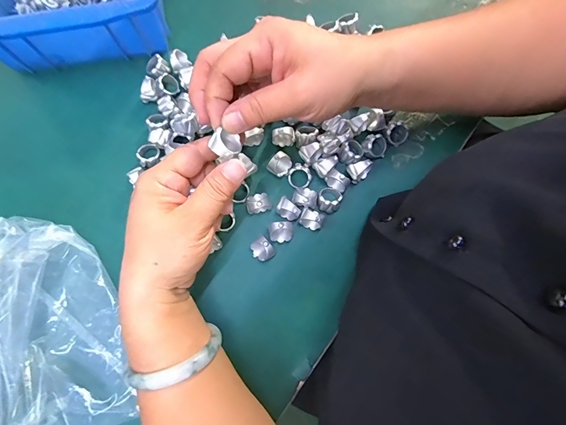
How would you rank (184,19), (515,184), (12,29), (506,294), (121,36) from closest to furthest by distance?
1. (506,294)
2. (515,184)
3. (12,29)
4. (121,36)
5. (184,19)

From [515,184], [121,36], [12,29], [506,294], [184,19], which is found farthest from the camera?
[184,19]

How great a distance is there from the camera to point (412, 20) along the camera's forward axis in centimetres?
35.5

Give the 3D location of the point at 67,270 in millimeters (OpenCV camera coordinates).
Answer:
(-193, 52, 281)

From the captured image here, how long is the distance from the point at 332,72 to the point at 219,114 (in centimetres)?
7.5

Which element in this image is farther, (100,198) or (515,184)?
(100,198)

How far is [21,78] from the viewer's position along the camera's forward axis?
32.0 centimetres

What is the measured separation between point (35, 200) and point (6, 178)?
1.73 inches

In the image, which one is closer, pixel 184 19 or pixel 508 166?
pixel 508 166

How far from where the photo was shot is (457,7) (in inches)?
14.17

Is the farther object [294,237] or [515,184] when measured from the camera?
[294,237]

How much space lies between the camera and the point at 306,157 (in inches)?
11.79

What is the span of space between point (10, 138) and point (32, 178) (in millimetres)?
58

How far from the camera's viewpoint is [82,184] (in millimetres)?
296

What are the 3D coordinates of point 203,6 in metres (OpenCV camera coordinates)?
(-0.084, -0.217, 0.334)

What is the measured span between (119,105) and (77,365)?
0.241 m

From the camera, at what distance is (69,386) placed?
0.256m

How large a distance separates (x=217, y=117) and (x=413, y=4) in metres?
0.285

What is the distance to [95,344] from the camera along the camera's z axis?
275 mm

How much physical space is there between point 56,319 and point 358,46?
321mm

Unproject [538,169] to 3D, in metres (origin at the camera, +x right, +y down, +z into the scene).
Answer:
(0.131, -0.023, 0.180)

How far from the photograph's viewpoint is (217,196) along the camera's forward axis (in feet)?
0.697

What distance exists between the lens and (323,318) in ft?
0.952
